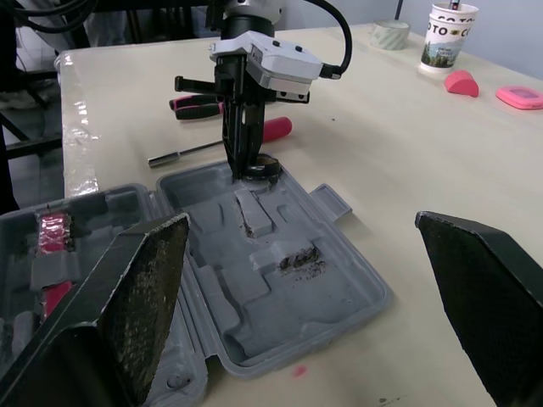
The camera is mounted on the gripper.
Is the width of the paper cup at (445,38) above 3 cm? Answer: yes
